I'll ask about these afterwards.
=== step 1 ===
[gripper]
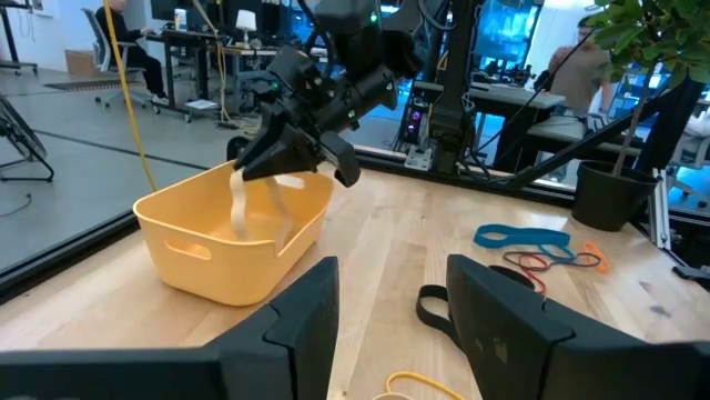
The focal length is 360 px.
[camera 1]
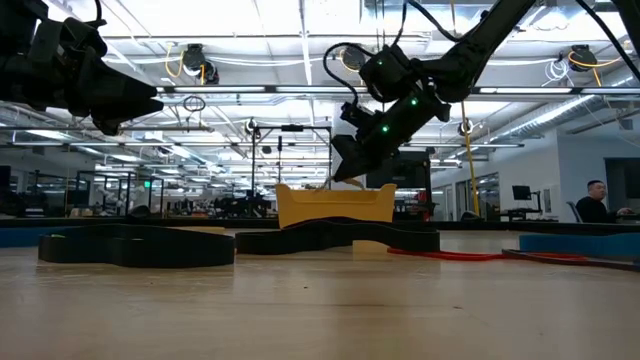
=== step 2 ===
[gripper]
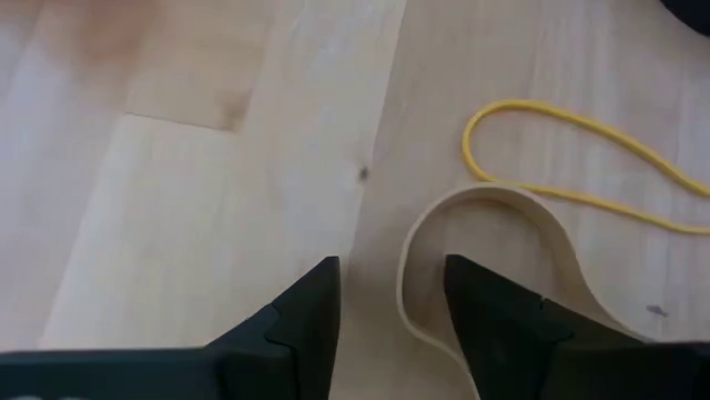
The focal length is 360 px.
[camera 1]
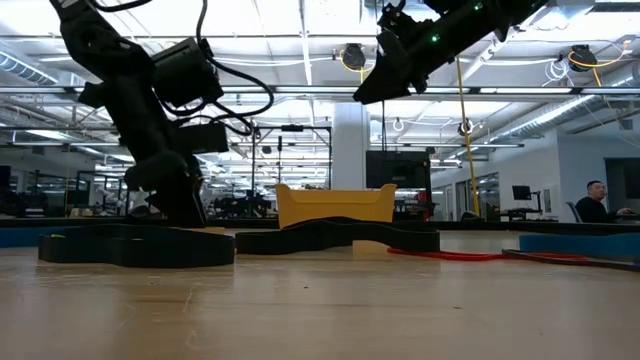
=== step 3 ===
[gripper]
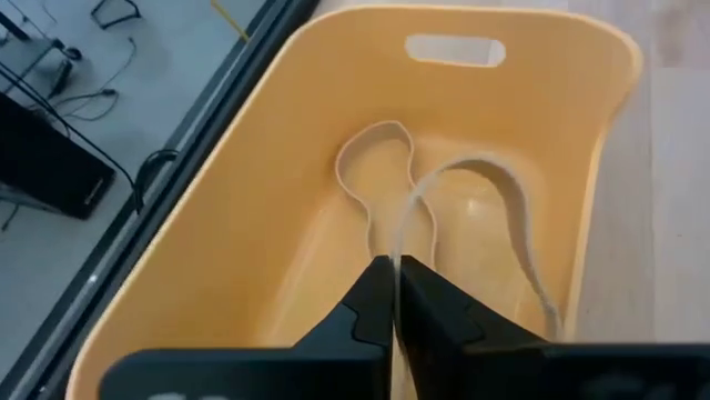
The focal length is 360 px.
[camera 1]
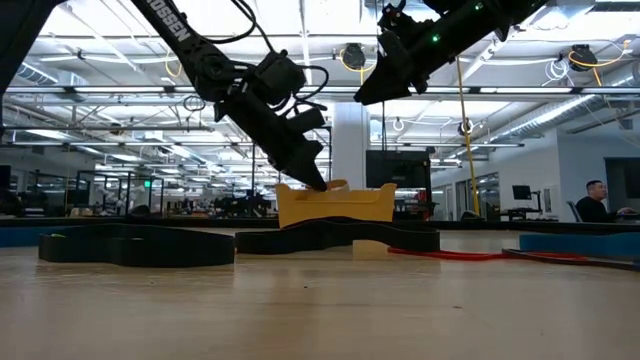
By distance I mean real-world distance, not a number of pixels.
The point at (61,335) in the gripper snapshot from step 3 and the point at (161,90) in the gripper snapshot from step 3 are 6 feet apart.
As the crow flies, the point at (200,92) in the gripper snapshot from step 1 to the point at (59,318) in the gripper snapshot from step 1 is 15 feet.
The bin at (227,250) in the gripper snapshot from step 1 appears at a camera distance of 1 foot.
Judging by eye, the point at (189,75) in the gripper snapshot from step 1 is 14 feet from the camera.
